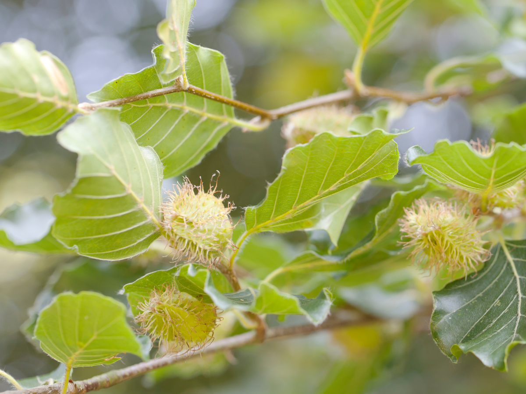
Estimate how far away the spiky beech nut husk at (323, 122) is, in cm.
85.2
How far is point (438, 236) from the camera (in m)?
0.817
